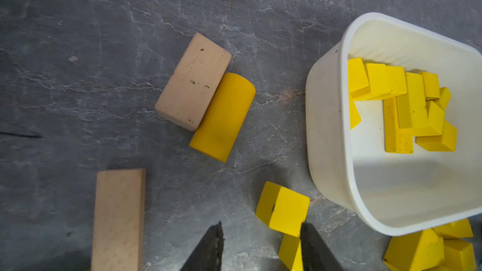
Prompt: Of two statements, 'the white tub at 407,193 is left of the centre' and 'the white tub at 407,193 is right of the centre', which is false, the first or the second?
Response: the first

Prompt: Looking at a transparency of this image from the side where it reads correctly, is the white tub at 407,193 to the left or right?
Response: right

